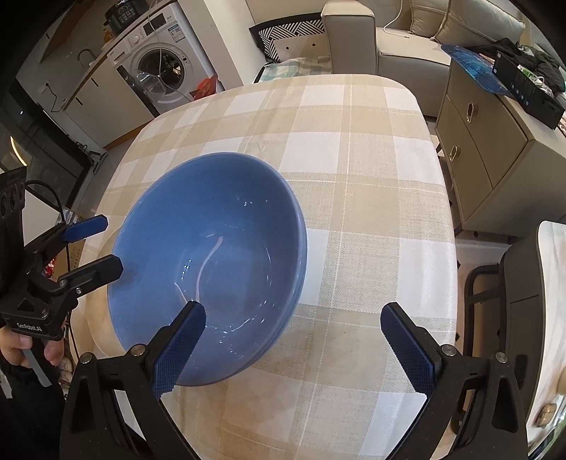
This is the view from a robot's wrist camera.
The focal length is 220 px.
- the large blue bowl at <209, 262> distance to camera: 202 millimetres
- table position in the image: <371, 177>
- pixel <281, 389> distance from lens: 174 millimetres
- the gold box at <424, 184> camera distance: Gold box not found
